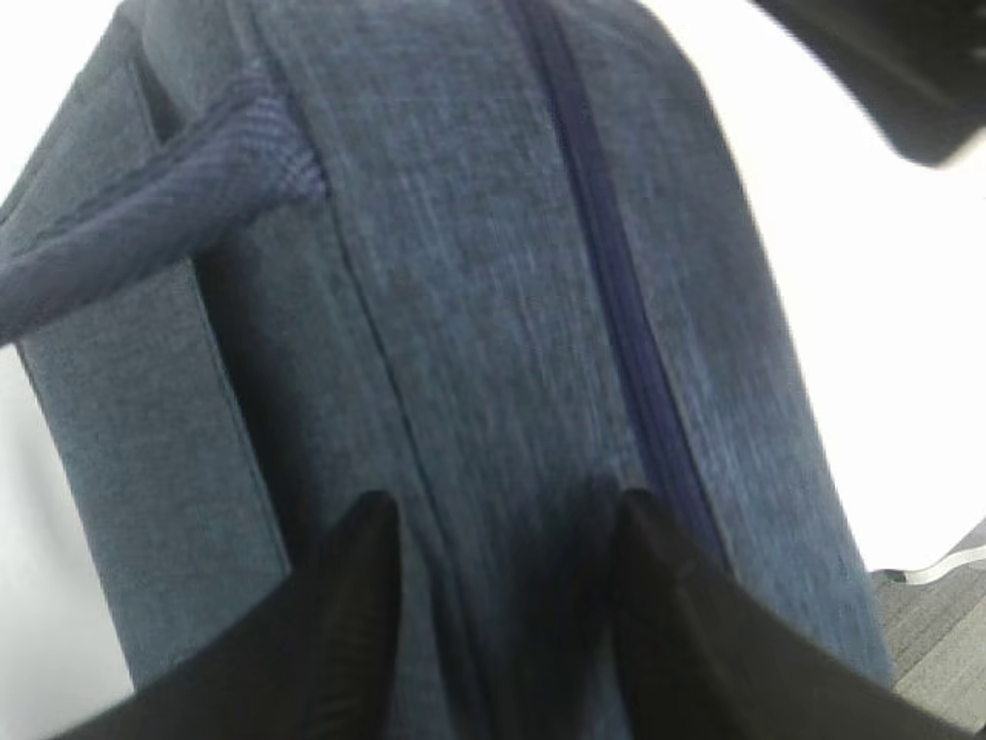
claw alignment to the blue zipper at (x=663, y=443) - Right: 2.6 cm, then up: 1.5 cm.
gripper line to the fabric at (x=405, y=330), vertical (wrist cam) - Up: 3.8 cm.
forward gripper travel left to the blue zipper at (x=663, y=443) - 1.4 cm.
the fabric at (x=405, y=330) left-right relation to gripper - Left.
